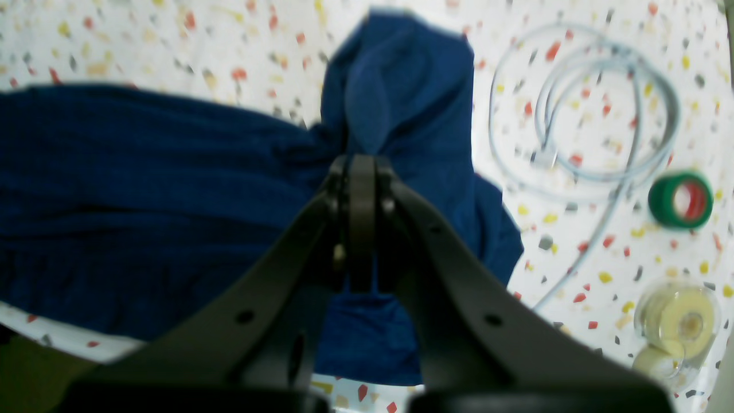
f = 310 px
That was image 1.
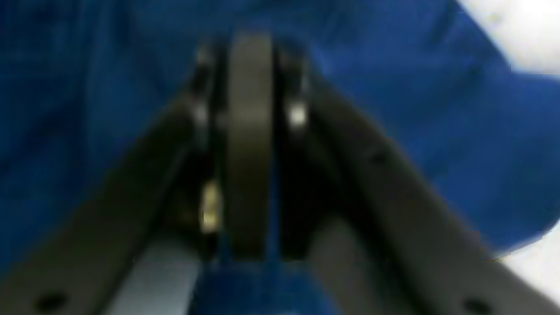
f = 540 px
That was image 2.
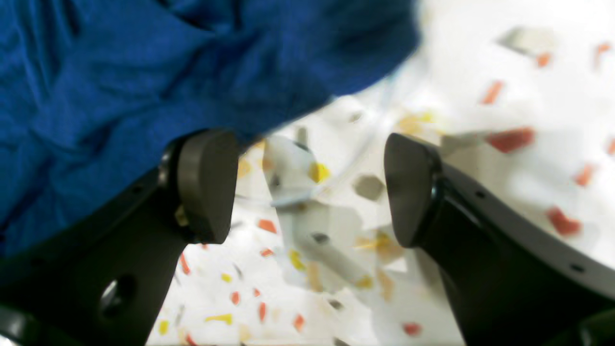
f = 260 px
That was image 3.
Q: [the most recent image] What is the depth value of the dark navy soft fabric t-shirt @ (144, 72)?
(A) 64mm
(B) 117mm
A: B
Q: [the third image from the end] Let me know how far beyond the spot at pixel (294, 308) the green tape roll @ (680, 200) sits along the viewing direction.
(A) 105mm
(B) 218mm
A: B
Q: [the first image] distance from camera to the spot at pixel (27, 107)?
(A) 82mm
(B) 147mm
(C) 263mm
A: C
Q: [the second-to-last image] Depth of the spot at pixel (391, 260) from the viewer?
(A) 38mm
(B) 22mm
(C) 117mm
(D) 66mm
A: D
